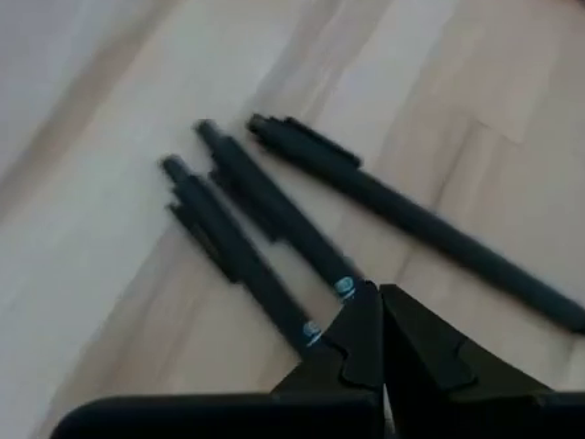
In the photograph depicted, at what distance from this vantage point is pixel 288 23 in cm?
15.7

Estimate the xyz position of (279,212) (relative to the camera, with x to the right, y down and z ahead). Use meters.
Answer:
(-0.004, -0.002, 0.138)

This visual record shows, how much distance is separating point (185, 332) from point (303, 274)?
0.040m

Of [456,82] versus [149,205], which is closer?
[149,205]

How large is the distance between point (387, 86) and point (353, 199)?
0.046 m

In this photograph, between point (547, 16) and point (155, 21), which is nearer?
point (155, 21)

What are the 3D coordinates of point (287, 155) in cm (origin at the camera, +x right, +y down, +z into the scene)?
(-0.1, -2.1, 14.4)

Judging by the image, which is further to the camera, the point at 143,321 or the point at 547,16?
the point at 547,16

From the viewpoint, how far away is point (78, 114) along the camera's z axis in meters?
0.143

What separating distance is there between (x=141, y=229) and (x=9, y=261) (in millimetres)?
37

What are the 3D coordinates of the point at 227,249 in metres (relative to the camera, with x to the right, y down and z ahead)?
(-0.019, 0.009, 0.134)

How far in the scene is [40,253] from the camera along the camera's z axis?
13.4 centimetres

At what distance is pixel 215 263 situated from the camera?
0.447 ft

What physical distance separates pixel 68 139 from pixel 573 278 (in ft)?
0.597

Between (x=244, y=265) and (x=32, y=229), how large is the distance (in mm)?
64

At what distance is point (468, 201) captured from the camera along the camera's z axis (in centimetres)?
15.1

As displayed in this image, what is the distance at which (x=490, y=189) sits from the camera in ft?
0.503

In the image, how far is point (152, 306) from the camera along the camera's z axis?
0.134 metres

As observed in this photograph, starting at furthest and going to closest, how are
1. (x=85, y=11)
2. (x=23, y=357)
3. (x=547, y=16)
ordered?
(x=547, y=16) → (x=85, y=11) → (x=23, y=357)

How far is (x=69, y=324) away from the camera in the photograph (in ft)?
0.429

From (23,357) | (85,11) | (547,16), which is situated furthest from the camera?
(547,16)

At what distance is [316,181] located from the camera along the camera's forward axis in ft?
0.481
